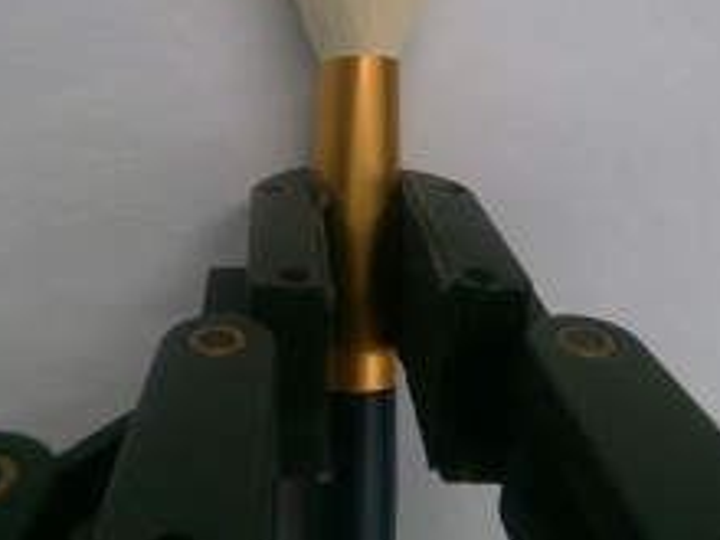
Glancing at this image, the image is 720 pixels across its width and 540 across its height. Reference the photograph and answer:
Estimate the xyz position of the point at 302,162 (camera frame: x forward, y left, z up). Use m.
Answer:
(0.111, 0.009, 0.017)

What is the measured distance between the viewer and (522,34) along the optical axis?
121 millimetres

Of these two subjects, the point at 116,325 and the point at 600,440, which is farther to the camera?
the point at 116,325

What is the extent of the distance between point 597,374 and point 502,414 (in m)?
0.014

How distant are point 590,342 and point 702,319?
0.071 meters

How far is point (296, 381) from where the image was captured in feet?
0.250

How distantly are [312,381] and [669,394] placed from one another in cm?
3.4

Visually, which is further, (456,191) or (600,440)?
(456,191)

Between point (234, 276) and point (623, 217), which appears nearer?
point (234, 276)

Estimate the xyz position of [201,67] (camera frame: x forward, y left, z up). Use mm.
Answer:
(105, 24, 31)

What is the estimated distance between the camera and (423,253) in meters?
0.084

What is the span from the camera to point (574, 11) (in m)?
0.123

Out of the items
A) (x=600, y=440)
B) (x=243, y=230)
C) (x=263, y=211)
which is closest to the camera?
(x=600, y=440)

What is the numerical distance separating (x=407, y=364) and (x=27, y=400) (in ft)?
0.185

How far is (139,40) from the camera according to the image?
10.2 centimetres

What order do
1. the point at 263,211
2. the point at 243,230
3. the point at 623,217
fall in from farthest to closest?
the point at 623,217, the point at 243,230, the point at 263,211

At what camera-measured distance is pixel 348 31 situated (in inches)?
3.60

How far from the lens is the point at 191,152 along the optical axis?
0.106 meters

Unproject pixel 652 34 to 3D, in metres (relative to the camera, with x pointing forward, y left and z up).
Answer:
(0.128, -0.051, 0.042)

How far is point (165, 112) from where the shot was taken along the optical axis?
0.341 ft

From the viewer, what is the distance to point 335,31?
0.301 feet

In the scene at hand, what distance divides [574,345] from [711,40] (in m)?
0.086

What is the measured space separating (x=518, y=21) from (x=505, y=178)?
27mm
